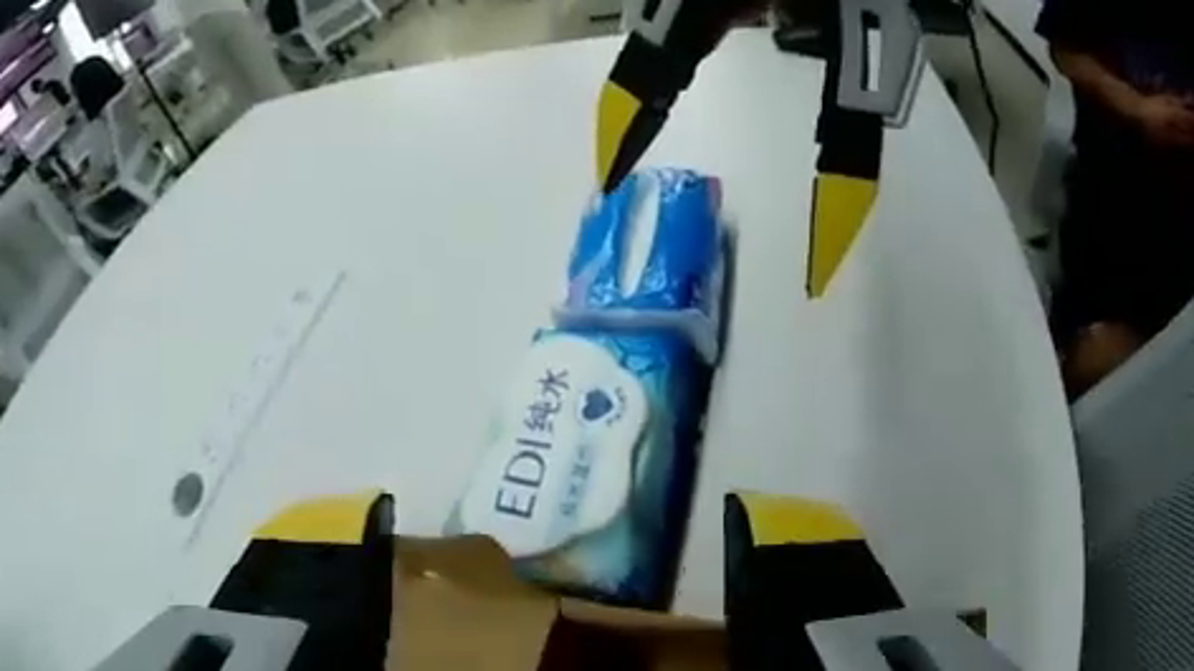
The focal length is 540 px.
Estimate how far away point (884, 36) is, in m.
0.134
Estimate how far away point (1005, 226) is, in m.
0.301
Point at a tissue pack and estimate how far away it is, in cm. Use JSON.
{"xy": [648, 254], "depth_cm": 30.0}
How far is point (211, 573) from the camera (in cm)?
27.7
